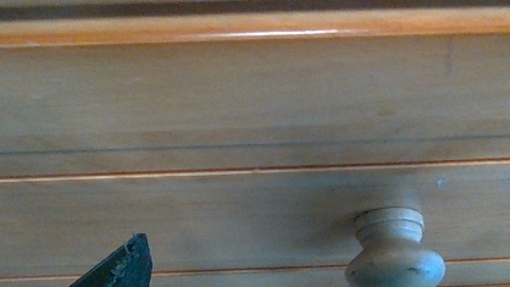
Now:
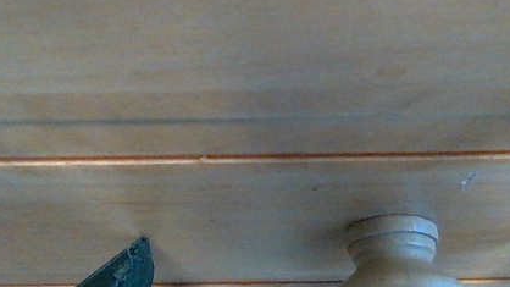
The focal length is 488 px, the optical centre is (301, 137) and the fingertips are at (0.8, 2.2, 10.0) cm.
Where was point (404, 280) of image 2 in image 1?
[398, 253]
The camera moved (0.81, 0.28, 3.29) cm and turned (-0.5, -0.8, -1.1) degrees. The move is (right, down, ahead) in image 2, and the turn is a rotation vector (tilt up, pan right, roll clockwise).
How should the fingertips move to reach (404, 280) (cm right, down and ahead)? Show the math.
In image 1: (398, 253)
Lens distortion: small
Without the rotation = (398, 253) rotated by (0.5, 0.8, 1.1) degrees = (403, 251)
Parallax in y = 251 - 280 = -29 px
Pixels from centre = 251 - 137 = 114 px
Depth = (focal length * move down - pixels from centre * move ahead) / parallax = (488 * 0.28 - 114 * 3.29) / (-29) = (136.64 - 375.06) / (-29) = -238.42 / (-29) = 8.2 cm
Right of the camera = (x - centre x) * depth / focal length = (404 - 301) * 8.2 / 488 = 1.7 cm
Down from the camera = (y - centre y) * depth / focal length = (280 - 137) * 8.2 / 488 = 2.4 cm
Offset = (right, down, depth) - fingertips = (1.7, 2.4, 8.2) - (0.8, 2.2, 10.0) = (0.9, 0.2, -1.8) cm
Between the fingers? yes
